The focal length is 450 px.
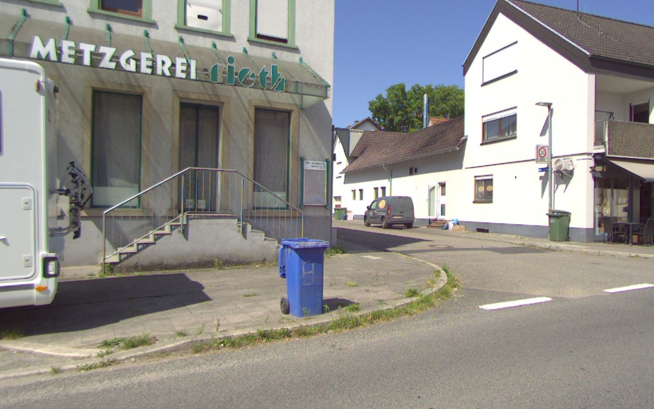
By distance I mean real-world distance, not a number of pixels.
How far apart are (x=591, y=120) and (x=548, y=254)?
6873 millimetres

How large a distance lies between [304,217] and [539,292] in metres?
5.72

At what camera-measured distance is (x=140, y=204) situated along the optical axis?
31.5 ft

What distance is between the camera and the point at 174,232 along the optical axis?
28.7 ft

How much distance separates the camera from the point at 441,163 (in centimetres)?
2505

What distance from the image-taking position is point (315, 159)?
11.4m

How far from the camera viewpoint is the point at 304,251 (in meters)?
5.49

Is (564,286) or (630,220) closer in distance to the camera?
(564,286)

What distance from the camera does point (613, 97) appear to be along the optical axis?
61.9ft

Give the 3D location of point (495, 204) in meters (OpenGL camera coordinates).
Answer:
(7.74, -0.01, -20.75)

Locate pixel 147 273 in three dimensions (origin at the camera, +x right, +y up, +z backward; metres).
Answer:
(-3.25, -1.20, -8.20)

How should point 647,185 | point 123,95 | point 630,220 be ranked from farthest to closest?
1. point 647,185
2. point 630,220
3. point 123,95

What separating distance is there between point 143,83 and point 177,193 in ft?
8.11

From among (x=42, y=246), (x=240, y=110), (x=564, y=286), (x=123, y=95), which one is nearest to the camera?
(x=42, y=246)

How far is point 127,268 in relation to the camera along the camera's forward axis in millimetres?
8377

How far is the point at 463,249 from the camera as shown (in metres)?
13.2

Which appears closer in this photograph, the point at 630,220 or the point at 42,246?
the point at 42,246

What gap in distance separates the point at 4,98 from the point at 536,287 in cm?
788

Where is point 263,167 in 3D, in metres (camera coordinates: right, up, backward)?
(-1.59, 0.87, -11.19)

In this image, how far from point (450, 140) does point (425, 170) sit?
10.0 ft

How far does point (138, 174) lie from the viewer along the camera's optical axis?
9652 millimetres

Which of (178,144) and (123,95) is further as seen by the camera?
(178,144)

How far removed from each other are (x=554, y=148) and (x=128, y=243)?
15686mm
